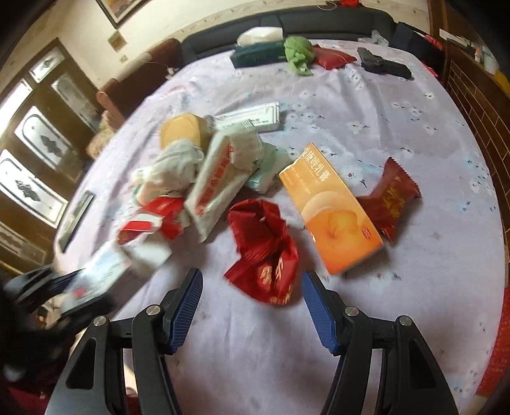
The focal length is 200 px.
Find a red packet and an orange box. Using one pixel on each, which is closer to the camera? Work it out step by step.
Red packet: at (264, 273), depth ≈ 14.9 cm
Orange box: at (344, 235), depth ≈ 12.6 cm
Depths: 12.6 < 14.9
Answer: orange box
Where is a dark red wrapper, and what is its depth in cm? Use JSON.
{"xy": [385, 205], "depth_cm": 12.7}
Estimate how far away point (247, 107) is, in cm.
28.6
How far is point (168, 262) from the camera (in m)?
0.200
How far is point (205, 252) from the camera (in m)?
0.192
